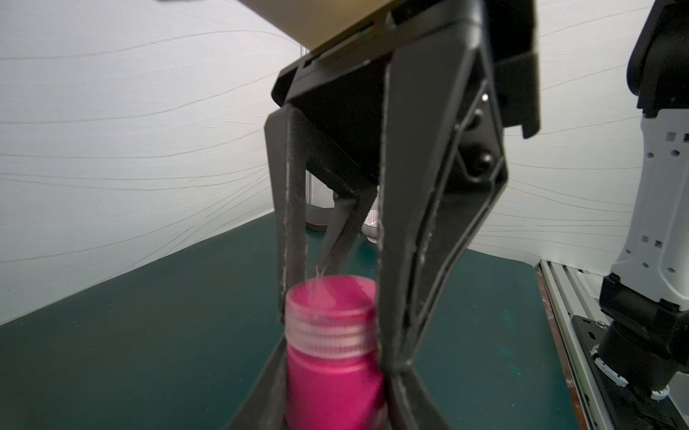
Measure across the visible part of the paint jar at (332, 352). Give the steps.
Real span ~ 2.7 cm
Opposite edges: (287, 353), (376, 352)
Apparent span = sqrt((376 - 287)**2 + (353 - 352)**2) = 89 px
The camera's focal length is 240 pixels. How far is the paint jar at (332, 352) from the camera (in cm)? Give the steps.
Depth = focal length * real span / apparent span = 240 * 2.7 / 89 = 7.3 cm
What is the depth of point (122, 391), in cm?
27.6
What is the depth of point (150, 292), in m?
0.42
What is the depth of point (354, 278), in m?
0.09
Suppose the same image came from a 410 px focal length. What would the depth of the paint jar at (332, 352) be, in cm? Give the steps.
Depth = focal length * real span / apparent span = 410 * 2.7 / 89 = 12.4 cm
